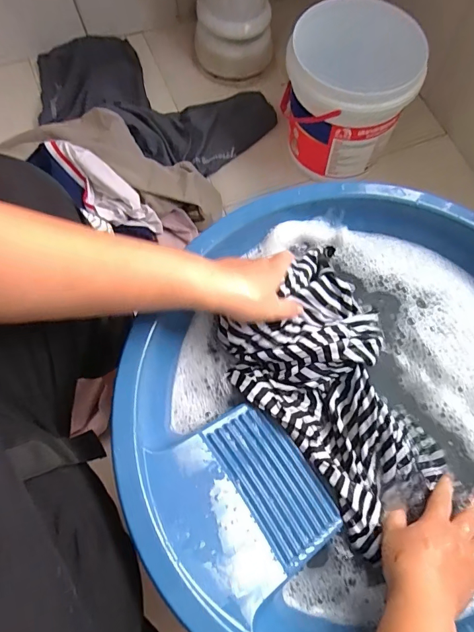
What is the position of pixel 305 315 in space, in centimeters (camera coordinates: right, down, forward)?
(7.5, 0.0, 45.3)

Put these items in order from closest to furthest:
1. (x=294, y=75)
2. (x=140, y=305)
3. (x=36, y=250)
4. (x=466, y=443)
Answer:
(x=36, y=250), (x=140, y=305), (x=466, y=443), (x=294, y=75)

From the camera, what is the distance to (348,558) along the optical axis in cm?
39.7

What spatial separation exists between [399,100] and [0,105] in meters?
1.06

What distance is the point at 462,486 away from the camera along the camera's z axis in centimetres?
42.0

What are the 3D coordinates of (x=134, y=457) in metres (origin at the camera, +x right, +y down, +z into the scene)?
(-0.091, 0.127, 0.377)

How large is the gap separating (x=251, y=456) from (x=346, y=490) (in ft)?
0.33

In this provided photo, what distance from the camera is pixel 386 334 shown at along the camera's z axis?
0.47 metres

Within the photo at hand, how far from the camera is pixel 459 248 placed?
48.0 cm

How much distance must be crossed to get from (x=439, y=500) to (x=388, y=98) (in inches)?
26.84

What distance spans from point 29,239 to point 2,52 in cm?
120.9

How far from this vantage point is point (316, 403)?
0.45m

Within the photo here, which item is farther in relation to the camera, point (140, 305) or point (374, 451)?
point (374, 451)

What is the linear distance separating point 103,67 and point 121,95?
0.09m

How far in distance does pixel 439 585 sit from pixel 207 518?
0.666 feet

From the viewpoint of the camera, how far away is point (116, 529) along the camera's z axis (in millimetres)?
390

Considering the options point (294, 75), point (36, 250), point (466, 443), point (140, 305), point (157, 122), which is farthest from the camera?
point (157, 122)

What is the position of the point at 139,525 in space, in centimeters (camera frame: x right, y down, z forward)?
(-8.3, 17.9, 35.9)

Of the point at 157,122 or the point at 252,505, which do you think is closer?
the point at 252,505

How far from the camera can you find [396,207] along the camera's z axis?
1.566 ft

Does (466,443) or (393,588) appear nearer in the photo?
(393,588)

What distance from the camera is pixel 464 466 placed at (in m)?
0.42

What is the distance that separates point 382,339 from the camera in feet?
1.52
